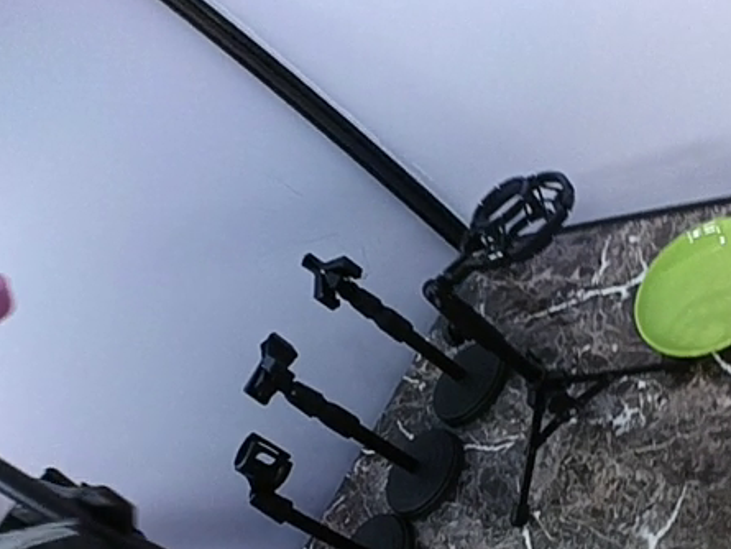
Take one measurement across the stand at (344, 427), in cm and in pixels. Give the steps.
Physical size ≈ 23.4 cm
Opposite edges: (253, 376), (453, 489)
Size in pixels = √((453 − 253)² + (489 − 376)²) = 230 px
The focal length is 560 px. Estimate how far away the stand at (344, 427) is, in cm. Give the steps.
Depth = focal length × physical size / size in pixels = 560 × 23.4 / 230 = 57.0 cm
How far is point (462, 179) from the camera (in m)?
0.784
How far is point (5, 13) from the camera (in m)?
0.544
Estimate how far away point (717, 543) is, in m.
0.324
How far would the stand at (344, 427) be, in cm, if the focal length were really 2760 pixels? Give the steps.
Depth = focal length × physical size / size in pixels = 2760 × 23.4 / 230 = 280.8 cm
